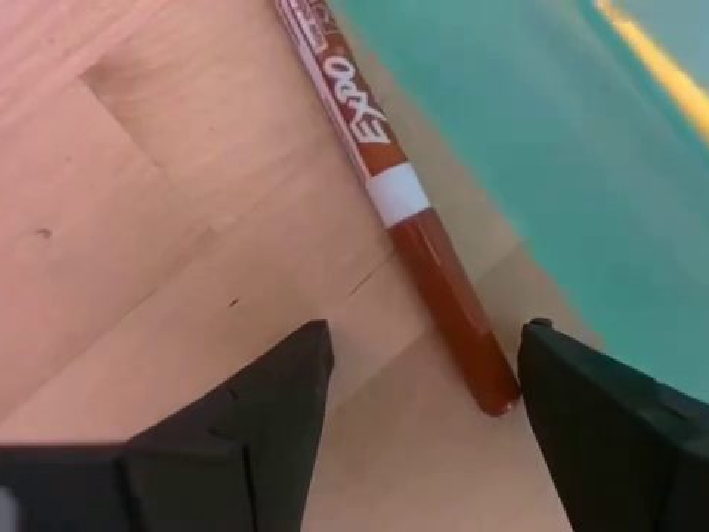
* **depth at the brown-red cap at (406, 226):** 0.10 m
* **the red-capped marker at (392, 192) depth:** 0.10 m
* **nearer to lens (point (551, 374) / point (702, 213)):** point (551, 374)
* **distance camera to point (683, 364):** 0.11 m
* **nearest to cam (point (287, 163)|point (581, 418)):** point (581, 418)
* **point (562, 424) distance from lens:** 0.08 m
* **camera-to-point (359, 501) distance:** 0.10 m
